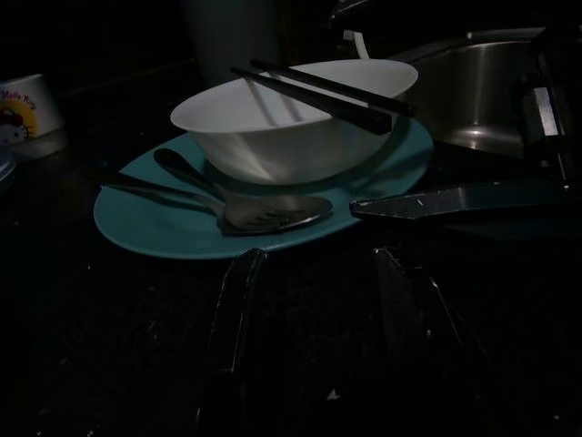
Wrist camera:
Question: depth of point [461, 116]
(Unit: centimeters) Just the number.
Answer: 67.2

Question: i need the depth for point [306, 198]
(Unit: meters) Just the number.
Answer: 0.198

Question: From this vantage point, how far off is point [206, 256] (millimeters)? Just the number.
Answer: 159

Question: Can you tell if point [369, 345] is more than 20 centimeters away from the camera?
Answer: No

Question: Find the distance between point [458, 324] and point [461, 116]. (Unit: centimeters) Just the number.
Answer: 68.6

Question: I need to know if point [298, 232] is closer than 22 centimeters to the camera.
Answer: Yes

